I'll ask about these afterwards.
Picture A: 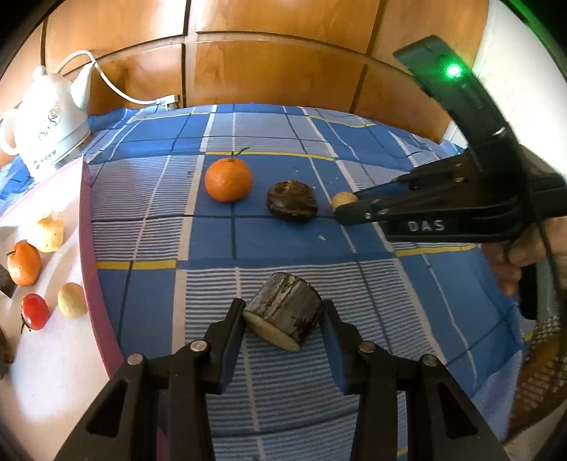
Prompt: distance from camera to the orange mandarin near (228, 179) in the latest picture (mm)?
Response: 168 mm.

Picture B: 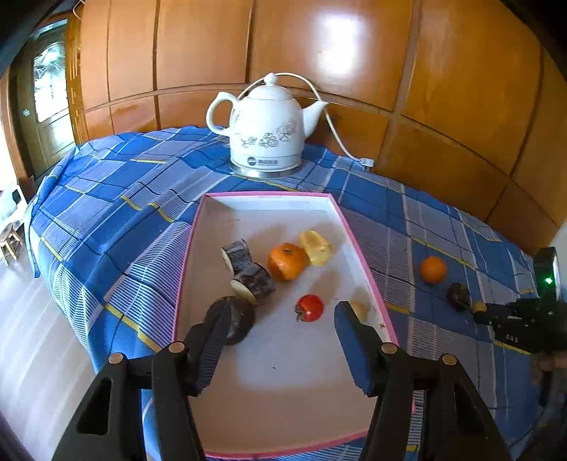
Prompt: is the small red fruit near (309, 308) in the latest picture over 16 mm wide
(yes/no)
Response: Yes.

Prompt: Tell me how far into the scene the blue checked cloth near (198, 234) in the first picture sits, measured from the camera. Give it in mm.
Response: 159 mm.

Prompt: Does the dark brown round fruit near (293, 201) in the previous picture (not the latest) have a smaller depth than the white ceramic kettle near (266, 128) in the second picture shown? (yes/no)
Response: Yes.

